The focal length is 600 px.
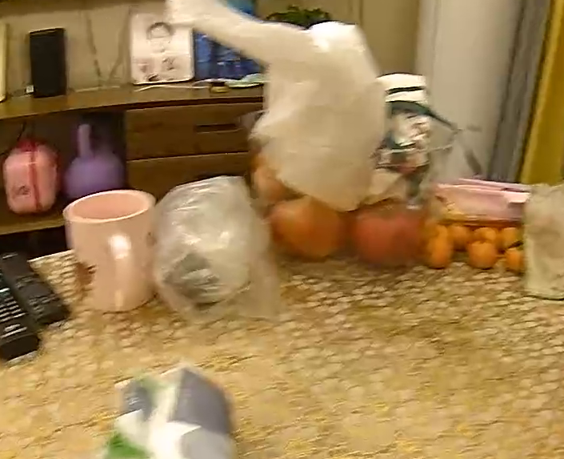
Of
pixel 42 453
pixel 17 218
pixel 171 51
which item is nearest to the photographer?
pixel 42 453

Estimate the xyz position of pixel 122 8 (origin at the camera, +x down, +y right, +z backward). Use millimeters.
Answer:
(-729, -511, -1801)

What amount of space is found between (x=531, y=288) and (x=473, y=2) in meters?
1.316

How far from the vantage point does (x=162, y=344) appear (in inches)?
19.48

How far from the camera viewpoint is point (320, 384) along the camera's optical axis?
1.468 ft

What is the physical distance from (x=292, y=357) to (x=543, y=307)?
281 millimetres

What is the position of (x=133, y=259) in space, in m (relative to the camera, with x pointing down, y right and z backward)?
(0.024, -0.128, -0.505)

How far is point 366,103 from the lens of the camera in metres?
0.517

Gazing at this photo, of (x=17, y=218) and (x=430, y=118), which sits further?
(x=17, y=218)

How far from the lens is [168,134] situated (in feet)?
5.414

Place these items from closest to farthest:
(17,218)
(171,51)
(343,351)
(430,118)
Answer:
(343,351) → (430,118) → (17,218) → (171,51)

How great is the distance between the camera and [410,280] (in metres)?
0.621

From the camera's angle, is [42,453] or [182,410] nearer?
[182,410]

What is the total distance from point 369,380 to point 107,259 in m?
0.248

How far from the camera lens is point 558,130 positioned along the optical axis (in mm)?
1658

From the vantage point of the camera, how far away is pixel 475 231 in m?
0.694

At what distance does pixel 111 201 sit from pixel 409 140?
12.36 inches

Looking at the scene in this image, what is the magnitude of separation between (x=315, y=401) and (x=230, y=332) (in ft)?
0.384

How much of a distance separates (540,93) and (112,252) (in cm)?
148.5

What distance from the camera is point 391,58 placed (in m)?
1.929

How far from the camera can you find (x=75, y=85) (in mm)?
1848

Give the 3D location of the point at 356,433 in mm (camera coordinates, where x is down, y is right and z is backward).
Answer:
(140, 51, -394)

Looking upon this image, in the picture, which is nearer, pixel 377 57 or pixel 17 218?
pixel 17 218
